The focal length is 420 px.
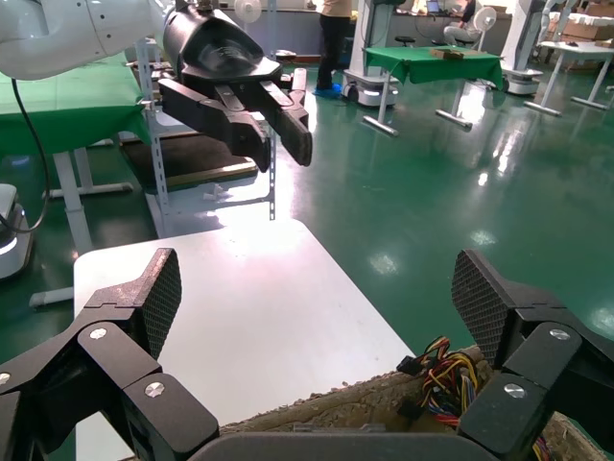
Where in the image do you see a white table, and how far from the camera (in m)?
(245, 307), 0.842 m

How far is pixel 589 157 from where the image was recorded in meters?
3.245

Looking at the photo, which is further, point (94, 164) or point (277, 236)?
point (94, 164)

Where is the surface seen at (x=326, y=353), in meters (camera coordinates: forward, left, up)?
(0.754, -0.034, -0.222)

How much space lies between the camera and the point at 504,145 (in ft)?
11.177

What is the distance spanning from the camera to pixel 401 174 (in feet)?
9.594

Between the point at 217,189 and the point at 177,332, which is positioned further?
the point at 217,189

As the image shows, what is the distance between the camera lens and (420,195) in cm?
267.9

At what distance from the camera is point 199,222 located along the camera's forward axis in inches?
67.29

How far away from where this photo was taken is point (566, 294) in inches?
75.94

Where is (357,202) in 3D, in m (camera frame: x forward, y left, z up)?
(2.588, -0.304, 0.173)

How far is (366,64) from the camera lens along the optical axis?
3.976m

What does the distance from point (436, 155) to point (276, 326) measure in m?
2.725

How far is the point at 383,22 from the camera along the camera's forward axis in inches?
163.51

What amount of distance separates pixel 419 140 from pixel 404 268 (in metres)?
1.740

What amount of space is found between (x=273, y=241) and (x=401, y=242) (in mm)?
1337

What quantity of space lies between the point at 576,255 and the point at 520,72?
3.265 m

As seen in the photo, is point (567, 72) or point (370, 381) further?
point (567, 72)
